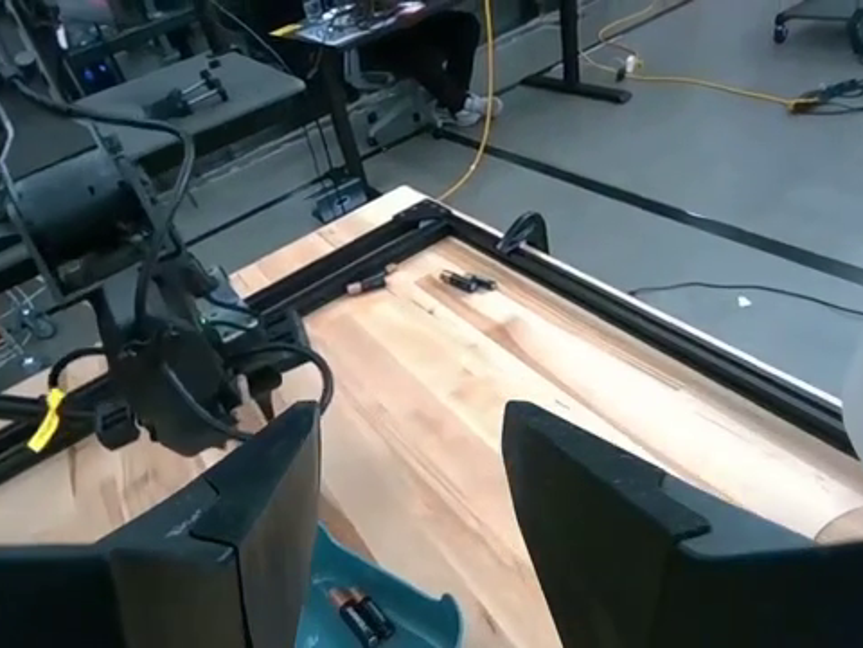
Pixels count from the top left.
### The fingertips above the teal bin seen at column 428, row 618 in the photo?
Yes.

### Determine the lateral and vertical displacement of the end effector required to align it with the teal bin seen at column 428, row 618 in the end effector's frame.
Right: 30 millimetres and down: 264 millimetres.

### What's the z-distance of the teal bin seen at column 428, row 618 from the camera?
388 millimetres.

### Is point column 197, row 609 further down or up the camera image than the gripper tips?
Down.

